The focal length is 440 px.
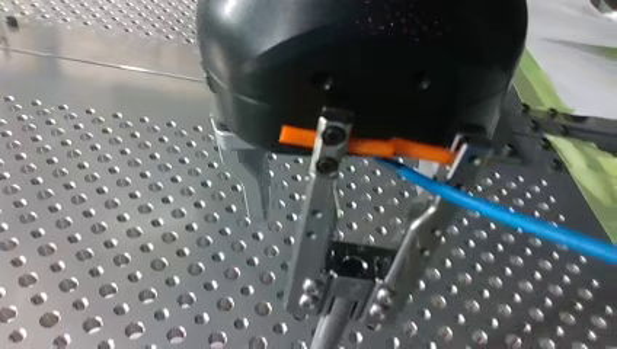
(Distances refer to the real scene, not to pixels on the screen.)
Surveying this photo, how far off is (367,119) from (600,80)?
576mm

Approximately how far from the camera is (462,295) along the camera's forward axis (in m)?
0.263

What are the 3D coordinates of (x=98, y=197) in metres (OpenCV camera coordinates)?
(-0.133, 0.005, 0.273)

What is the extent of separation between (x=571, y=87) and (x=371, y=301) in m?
0.500

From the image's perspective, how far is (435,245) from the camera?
98 mm

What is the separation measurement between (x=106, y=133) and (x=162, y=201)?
8.5 cm

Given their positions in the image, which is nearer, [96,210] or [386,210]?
[96,210]

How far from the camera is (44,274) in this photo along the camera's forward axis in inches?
9.05

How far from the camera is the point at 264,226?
0.277 meters

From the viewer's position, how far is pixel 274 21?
0.072m

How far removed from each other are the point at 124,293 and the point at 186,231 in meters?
0.050

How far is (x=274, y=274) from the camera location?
253mm

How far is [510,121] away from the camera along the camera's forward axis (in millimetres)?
426

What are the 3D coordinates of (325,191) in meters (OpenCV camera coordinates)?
(0.002, 0.001, 0.085)

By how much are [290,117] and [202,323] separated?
173mm

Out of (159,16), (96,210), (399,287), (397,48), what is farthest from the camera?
(159,16)

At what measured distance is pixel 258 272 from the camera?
0.252m

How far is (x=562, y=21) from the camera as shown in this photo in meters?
0.720

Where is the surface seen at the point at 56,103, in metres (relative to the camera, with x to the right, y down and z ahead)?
(-0.193, -0.063, 0.333)

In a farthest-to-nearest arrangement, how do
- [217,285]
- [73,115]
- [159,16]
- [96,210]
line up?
[159,16] > [73,115] > [96,210] > [217,285]

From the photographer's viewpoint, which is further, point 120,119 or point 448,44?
point 120,119

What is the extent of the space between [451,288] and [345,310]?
0.171 meters

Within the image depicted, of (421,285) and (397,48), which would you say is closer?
(397,48)
